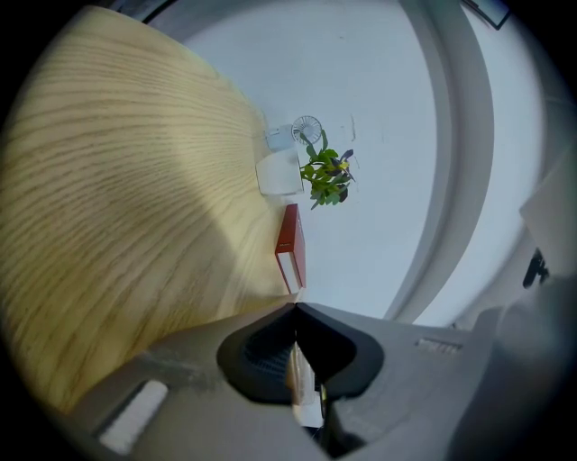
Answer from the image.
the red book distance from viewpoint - 24.3 cm
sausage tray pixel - no sausage tray visible
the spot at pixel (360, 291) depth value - 67.8 cm
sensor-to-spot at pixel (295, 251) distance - 25.1 cm
